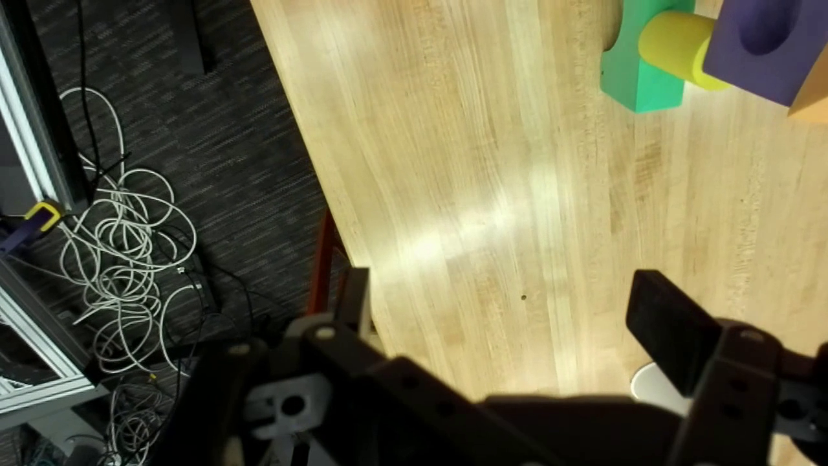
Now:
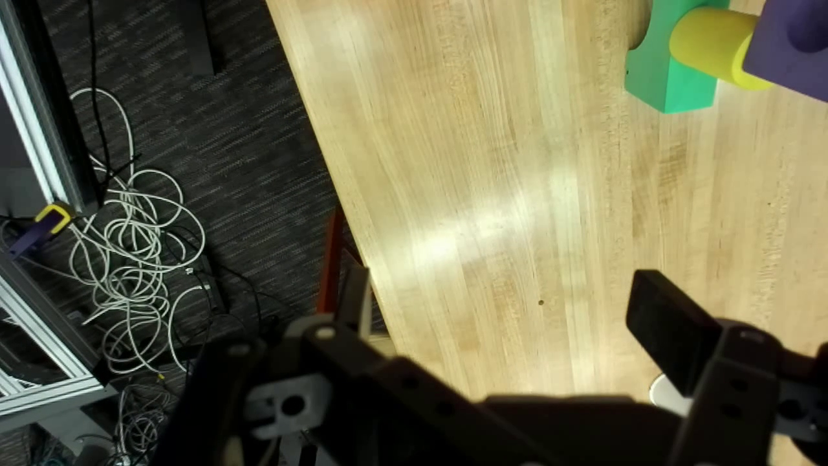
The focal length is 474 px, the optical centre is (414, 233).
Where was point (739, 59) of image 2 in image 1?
[699, 60]
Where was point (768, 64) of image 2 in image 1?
[725, 66]
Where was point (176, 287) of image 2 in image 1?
[167, 286]
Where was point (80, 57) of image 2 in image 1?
[70, 57]
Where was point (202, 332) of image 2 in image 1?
[194, 332]
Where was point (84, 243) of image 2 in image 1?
[74, 242]
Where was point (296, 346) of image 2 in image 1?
on the gripper
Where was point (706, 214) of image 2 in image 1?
[681, 210]
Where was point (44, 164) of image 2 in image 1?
[34, 162]
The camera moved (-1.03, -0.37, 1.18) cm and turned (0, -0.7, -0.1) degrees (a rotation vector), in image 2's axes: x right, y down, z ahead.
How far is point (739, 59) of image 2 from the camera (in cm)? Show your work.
In image 1: (699, 60)
Lens distortion: small
With the camera's turn undone = (699, 60) rotated by (0, 0.7, 0.1) degrees = (707, 59)
Disparity in x = 707 - 739 = -32 px
Pixels from centre = 707 - 414 = 293 px
Depth = (focal length * move right - pixels from centre * move ahead) / disparity = (474 * (-1.03) - 293 * 1.18) / (-32) = (-488.22 - 345.74) / (-32) = -833.96 / (-32) = 26.1 cm
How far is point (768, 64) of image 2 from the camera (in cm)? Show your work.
In image 1: (725, 66)
Lens distortion: small
With the camera's turn undone = (725, 66) rotated by (0, 0.7, 0.1) degrees = (734, 65)
Disparity in x = 734 - 768 = -34 px
Pixels from centre = 734 - 414 = 320 px
Depth = (focal length * move right - pixels from centre * move ahead) / disparity = (474 * (-1.03) - 320 * 1.18) / (-34) = (-488.22 - 377.6) / (-34) = -865.82 / (-34) = 25.5 cm
